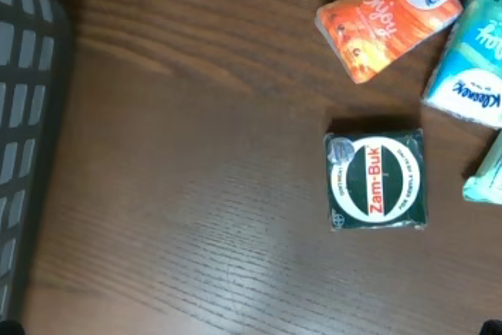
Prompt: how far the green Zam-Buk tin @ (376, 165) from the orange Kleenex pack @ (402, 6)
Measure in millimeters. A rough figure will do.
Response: 96 millimeters

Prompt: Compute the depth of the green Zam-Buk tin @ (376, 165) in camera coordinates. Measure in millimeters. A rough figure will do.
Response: 293 millimeters

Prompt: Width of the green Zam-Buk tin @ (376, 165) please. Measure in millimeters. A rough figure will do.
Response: 60 millimeters

